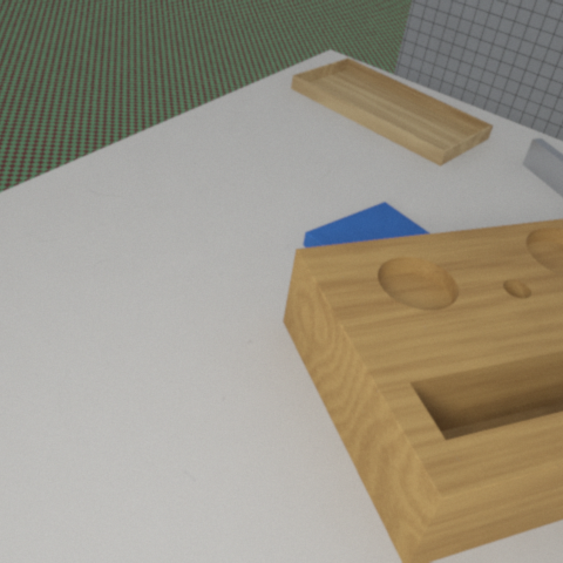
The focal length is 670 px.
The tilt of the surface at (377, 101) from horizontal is 0 deg.
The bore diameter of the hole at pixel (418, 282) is 4.3 cm.
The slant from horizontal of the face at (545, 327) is 0 deg.
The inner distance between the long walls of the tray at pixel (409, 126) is 8.1 cm.
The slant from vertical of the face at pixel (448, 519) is 0 deg.
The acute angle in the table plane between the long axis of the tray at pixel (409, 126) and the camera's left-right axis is 43 deg.
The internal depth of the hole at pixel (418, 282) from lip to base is 1.1 cm.
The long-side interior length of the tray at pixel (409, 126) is 16.6 cm.
